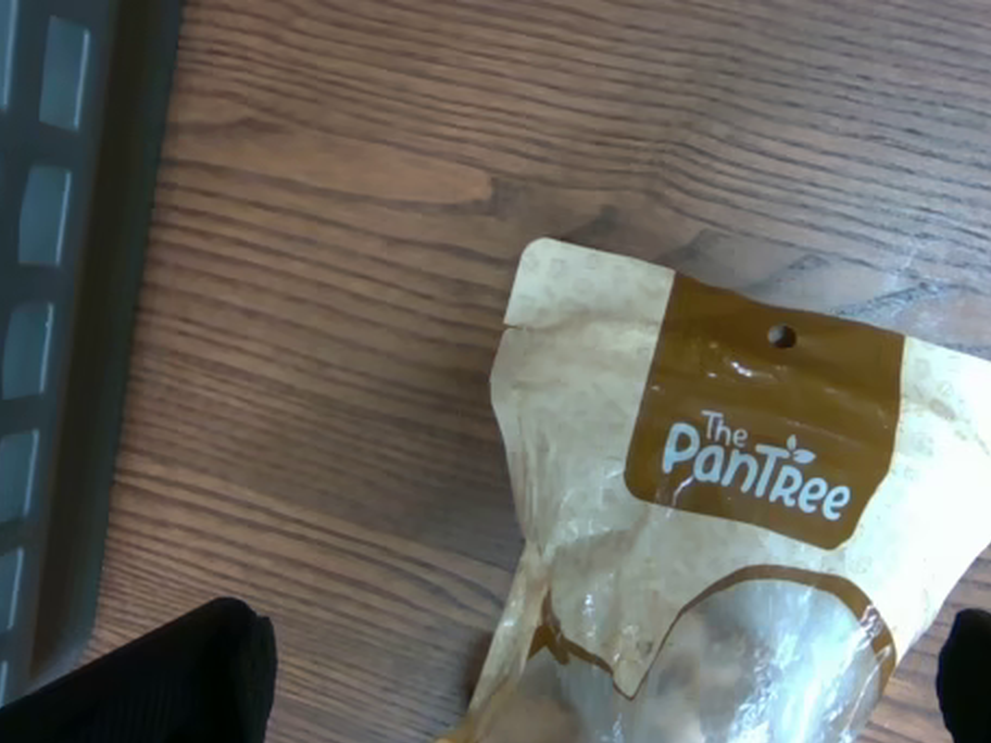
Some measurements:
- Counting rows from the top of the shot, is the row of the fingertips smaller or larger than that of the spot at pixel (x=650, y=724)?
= smaller
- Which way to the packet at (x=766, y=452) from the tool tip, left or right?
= right
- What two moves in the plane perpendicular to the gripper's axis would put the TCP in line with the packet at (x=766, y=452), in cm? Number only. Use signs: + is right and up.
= (4.4, -2.2)
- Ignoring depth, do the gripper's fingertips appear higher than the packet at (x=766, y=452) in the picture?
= no
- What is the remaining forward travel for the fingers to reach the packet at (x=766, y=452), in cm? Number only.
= 8.7
